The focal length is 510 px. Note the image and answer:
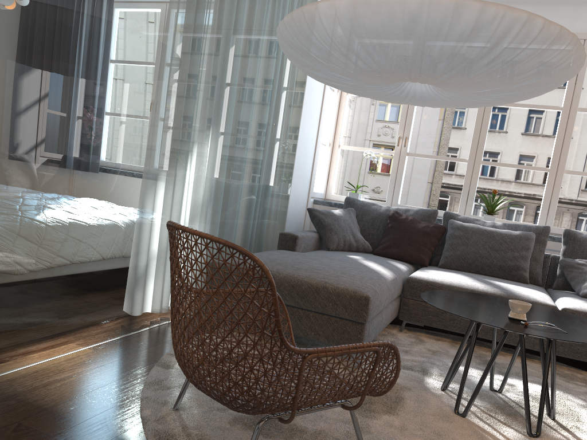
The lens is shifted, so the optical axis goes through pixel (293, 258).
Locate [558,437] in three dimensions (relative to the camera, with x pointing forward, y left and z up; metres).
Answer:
(2.13, -1.11, -0.75)

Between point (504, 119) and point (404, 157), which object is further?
point (504, 119)

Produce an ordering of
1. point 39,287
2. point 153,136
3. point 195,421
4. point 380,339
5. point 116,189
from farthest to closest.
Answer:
point 380,339 > point 153,136 > point 116,189 > point 39,287 > point 195,421

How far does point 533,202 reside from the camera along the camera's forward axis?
53.5 meters

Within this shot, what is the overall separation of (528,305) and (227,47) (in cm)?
219

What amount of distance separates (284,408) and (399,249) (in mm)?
2767

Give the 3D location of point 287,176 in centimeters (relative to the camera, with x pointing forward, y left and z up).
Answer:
(422, 5, 68)

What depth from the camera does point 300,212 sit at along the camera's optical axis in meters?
4.65

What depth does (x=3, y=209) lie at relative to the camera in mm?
1849

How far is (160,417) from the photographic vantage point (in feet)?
5.88

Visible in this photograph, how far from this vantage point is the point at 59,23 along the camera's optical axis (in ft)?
6.30

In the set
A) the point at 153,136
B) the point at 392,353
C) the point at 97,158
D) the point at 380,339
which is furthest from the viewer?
the point at 380,339

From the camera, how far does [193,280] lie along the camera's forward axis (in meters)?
3.15

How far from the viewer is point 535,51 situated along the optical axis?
1.99 meters

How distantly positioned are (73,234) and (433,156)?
11.7ft

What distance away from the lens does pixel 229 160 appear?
328cm

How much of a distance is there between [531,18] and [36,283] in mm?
2164

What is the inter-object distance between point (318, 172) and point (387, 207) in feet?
103

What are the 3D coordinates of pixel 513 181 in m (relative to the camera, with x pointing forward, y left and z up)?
(54.73, -23.73, 8.23)

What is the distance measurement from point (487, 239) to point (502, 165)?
3.40ft

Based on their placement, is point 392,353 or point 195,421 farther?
point 195,421

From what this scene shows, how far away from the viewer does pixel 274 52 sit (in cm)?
359

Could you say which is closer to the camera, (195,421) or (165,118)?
(195,421)
